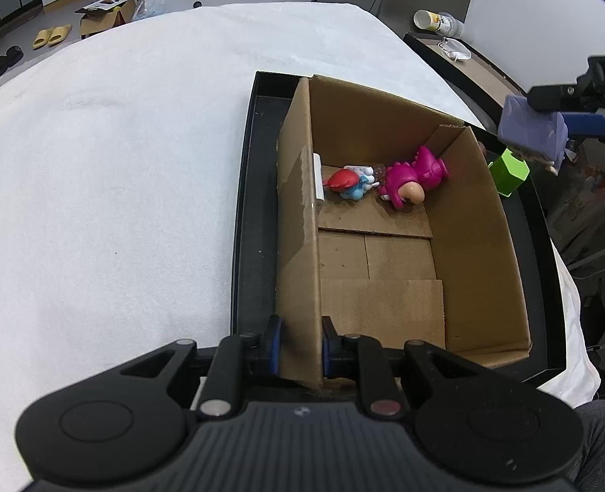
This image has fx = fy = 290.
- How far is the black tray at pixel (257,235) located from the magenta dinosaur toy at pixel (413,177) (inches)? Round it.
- 6 inches.
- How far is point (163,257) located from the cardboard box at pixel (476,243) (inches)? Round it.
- 10 inches.
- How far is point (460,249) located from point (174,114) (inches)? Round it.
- 12 inches.
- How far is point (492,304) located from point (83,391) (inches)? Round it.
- 9 inches.
